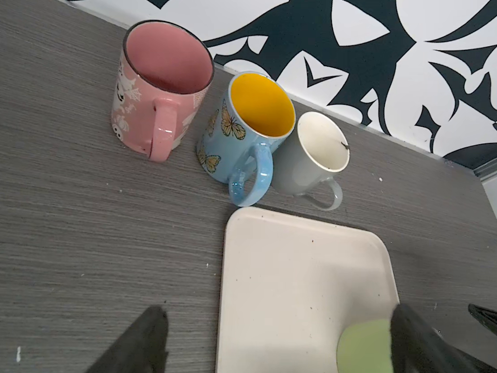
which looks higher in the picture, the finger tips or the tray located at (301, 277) The tray located at (301, 277).
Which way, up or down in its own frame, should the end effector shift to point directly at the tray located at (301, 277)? Down.
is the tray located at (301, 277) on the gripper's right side Yes.
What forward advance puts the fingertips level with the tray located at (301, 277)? 21.4 centimetres.
